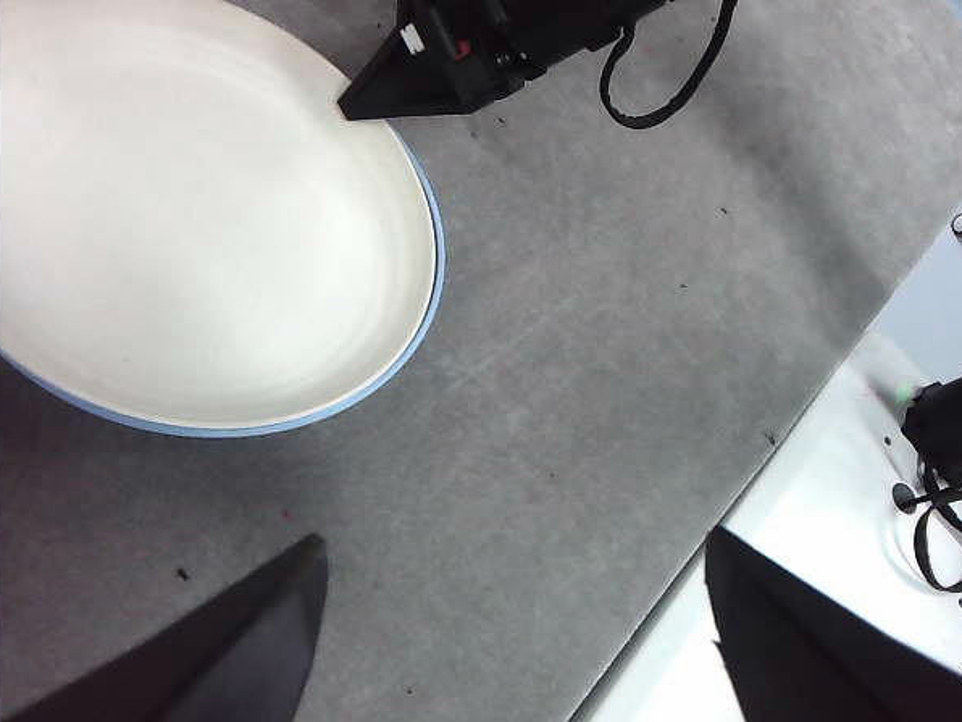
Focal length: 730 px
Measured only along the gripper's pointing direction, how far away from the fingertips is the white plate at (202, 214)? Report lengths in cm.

20.4 centimeters

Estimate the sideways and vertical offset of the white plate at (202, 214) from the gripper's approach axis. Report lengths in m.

left 0.132 meters, up 0.027 meters

